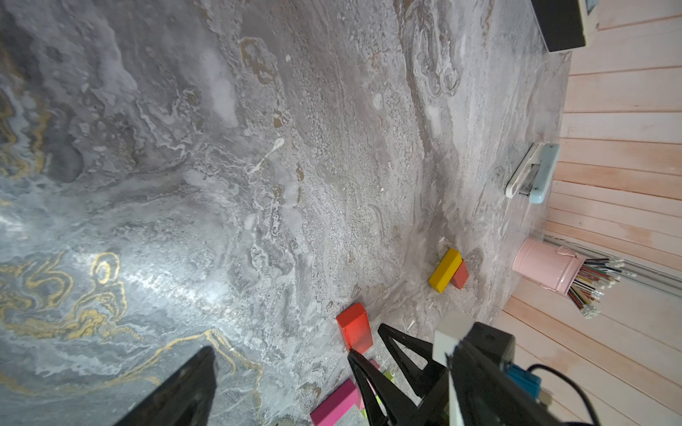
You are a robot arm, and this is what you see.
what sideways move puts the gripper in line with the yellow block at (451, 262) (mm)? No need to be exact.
165 millimetres to the right

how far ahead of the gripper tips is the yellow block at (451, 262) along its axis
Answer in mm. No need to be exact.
213 millimetres

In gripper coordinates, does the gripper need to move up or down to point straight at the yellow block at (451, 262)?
down

